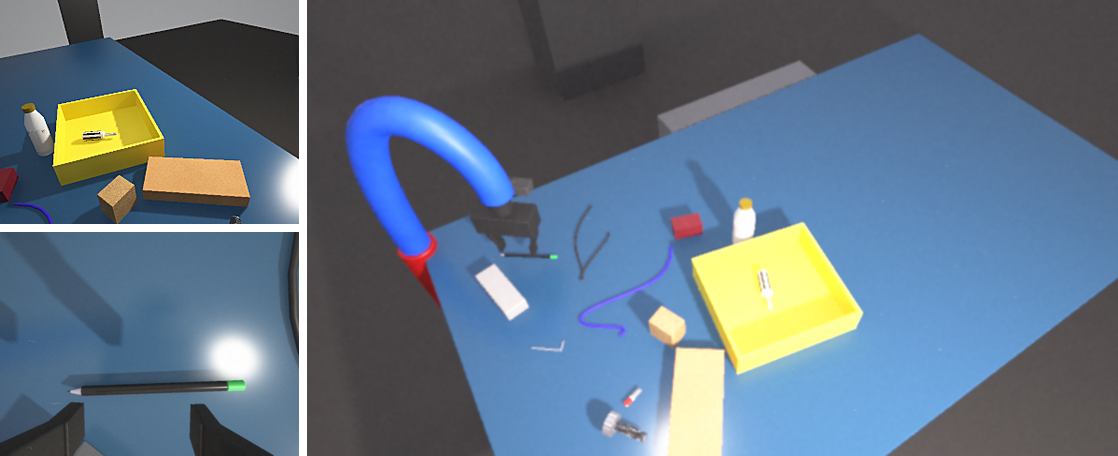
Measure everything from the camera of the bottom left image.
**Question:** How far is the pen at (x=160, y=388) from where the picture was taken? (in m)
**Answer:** Close to 0.176 m.

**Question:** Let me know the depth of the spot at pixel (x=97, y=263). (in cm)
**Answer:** That's 17.0 cm.

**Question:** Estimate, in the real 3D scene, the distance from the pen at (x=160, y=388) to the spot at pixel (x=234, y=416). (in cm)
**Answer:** It's about 6.9 cm.

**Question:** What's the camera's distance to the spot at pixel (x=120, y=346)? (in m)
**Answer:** I'd estimate 0.179 m.

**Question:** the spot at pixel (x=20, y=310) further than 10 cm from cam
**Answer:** Yes

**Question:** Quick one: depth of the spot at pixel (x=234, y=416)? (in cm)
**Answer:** That's 18.6 cm.

